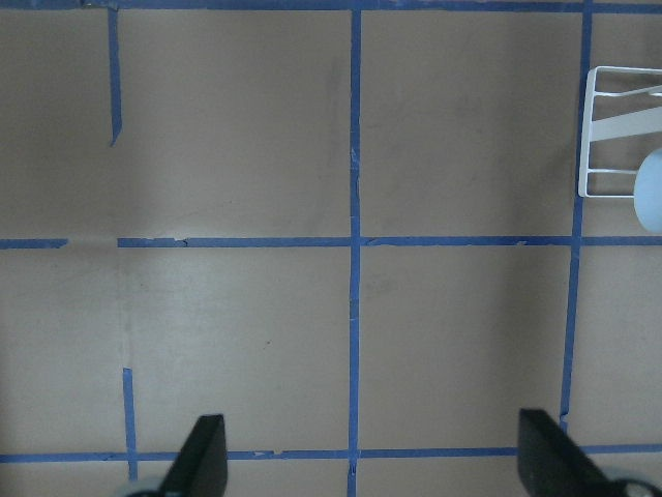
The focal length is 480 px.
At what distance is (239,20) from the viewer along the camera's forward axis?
1.559ft

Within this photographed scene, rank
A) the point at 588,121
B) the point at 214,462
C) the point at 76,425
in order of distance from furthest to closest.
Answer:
the point at 76,425, the point at 588,121, the point at 214,462

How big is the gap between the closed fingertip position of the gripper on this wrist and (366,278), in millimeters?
356

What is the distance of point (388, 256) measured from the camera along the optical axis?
1.679 ft

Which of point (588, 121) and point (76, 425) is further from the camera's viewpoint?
point (76, 425)

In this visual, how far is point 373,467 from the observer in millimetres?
545

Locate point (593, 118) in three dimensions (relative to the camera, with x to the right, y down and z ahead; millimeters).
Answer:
(272, -137, 499)

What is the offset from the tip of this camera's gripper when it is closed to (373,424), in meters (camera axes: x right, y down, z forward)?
(0.034, 0.136, 0.376)

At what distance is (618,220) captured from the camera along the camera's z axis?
514 millimetres

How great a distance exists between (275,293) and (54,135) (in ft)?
0.906

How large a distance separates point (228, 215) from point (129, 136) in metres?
0.126

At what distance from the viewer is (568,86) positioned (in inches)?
19.43

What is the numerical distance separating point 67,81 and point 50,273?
19.8cm

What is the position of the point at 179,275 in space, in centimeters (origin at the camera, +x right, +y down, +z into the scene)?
(-16.1, 2.7, 50.8)

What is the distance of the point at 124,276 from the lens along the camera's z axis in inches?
19.93

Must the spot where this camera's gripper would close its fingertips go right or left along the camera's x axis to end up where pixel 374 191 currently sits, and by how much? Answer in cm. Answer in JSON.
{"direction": "right", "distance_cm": 3.2}

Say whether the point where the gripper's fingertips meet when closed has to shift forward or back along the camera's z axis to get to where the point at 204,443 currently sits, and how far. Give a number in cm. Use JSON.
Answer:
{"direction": "back", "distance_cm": 3.4}

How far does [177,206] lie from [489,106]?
33.8cm

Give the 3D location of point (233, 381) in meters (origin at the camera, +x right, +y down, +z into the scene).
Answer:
(-0.108, 0.143, 0.525)

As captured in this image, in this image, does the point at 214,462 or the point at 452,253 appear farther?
the point at 452,253

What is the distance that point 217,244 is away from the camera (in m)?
0.505

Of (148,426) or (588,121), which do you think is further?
(148,426)

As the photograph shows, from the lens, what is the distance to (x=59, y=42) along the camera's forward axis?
0.474m

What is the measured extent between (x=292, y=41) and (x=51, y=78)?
9.58 inches

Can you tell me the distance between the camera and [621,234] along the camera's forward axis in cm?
51.6

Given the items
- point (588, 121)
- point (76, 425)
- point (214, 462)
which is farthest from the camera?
point (76, 425)

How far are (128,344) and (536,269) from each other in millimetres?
446
